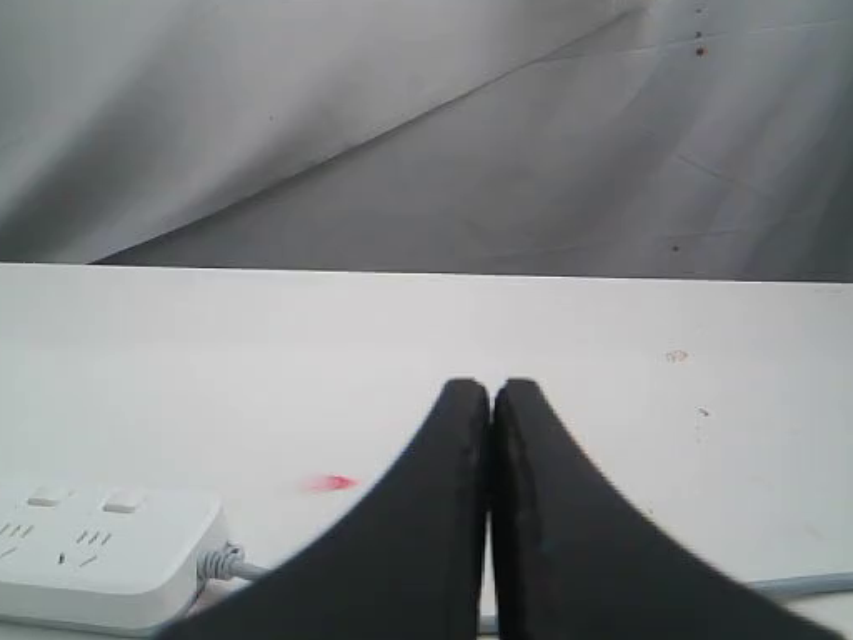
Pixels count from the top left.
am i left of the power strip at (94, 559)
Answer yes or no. no
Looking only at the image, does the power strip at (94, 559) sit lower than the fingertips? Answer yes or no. Yes.
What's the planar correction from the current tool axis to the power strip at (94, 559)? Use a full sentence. The in-plane displacement from the gripper axis to the power strip at (94, 559) amounts to 17.7 centimetres to the left and 19.4 centimetres down.
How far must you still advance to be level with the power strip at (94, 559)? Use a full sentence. The axial distance from the jaws to the power strip at (94, 559) is 20.9 centimetres.
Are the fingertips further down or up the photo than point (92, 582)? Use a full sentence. In the photo, the fingertips appear further up.
